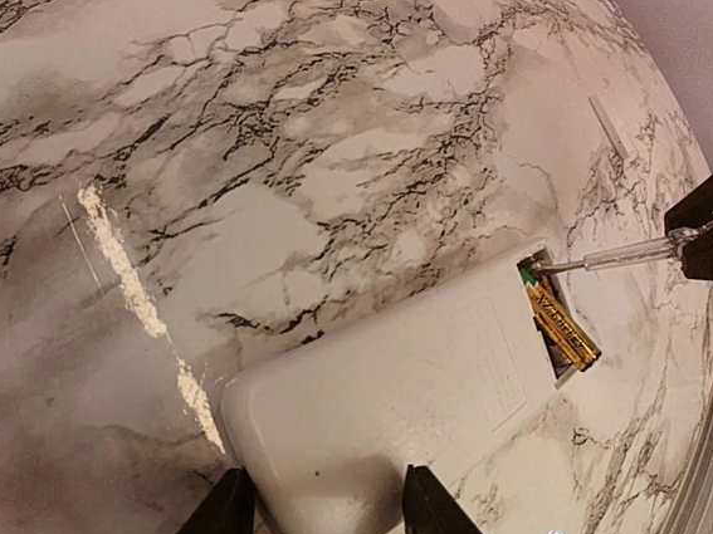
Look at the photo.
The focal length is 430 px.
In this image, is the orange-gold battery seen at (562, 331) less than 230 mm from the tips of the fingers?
yes
